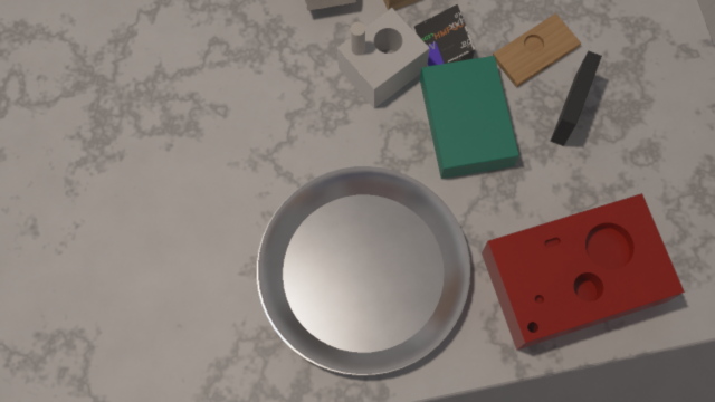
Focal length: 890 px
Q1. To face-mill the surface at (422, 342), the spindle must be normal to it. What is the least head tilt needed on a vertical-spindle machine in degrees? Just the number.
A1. 34

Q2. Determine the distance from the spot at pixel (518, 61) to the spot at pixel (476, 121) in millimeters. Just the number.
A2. 104

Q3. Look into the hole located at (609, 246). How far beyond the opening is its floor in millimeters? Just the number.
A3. 18

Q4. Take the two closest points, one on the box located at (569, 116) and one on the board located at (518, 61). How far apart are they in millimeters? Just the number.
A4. 26

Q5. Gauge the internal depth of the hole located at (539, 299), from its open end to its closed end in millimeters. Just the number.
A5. 10

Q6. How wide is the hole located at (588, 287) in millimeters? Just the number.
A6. 31

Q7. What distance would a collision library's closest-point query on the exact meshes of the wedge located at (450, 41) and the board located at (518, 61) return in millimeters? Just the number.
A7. 22

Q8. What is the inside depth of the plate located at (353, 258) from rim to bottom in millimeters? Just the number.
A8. 22

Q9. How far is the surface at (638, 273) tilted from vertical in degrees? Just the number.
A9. 90

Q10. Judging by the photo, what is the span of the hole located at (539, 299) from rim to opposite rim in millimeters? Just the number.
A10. 9

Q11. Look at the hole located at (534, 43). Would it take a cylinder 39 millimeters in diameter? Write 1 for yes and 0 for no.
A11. 0

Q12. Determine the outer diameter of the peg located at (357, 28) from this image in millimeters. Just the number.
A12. 16

